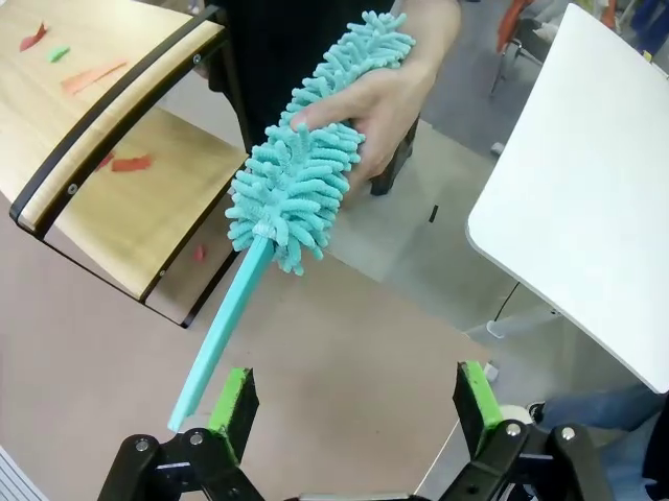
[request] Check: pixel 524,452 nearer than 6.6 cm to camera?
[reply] No.
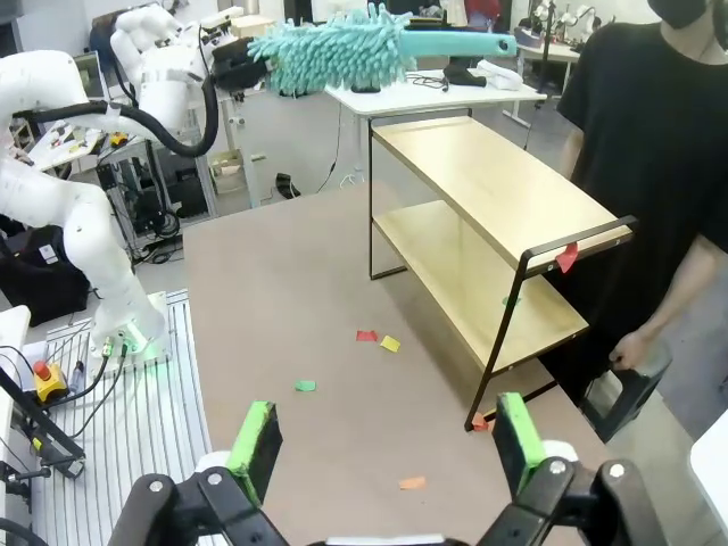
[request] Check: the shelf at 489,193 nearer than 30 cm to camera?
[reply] No.
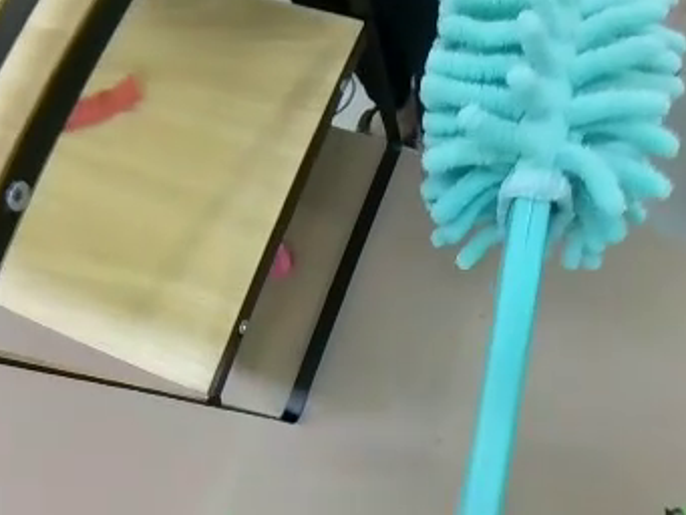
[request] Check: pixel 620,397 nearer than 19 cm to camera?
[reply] No.
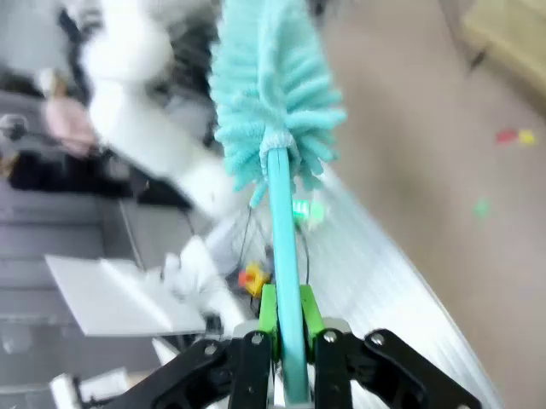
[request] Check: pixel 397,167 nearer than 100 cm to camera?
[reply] Yes.
